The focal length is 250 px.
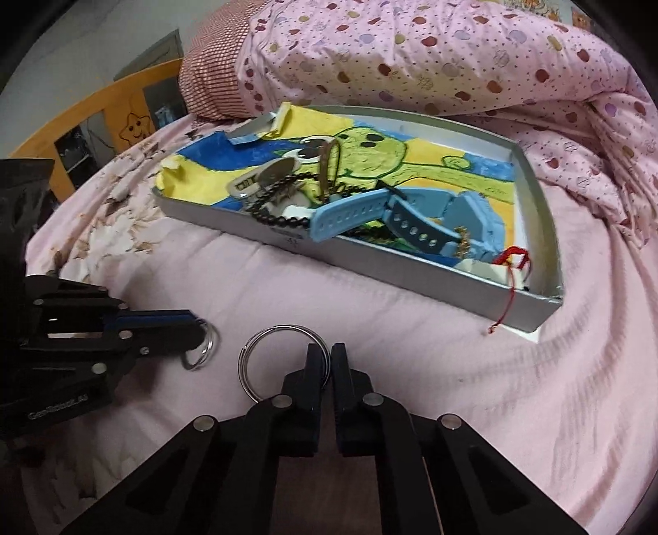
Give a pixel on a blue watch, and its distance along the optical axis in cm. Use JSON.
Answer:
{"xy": [370, 213], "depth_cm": 13.1}

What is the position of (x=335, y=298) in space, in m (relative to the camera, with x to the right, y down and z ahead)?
(0.006, 0.006, 0.142)

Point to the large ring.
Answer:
(284, 362)

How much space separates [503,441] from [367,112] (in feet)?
1.20

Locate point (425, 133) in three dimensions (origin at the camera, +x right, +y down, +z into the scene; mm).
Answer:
(127, -194, 259)

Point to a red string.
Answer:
(505,260)

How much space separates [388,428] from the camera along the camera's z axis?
0.211 ft

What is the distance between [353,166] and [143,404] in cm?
26.2

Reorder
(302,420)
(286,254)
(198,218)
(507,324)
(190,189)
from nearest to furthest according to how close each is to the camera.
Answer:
1. (302,420)
2. (507,324)
3. (286,254)
4. (198,218)
5. (190,189)

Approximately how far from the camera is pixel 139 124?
0.39m

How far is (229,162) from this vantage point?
0.885 ft

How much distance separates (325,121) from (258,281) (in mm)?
275

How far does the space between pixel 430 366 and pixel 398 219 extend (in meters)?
0.08

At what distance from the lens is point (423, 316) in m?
0.13

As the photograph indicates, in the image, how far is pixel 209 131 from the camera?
412mm

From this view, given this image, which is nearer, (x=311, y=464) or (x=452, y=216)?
(x=311, y=464)

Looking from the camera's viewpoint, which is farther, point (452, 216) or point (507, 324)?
point (452, 216)

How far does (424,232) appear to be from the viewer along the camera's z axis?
0.12 metres

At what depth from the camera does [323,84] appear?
27.2 cm

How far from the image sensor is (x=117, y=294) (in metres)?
0.16
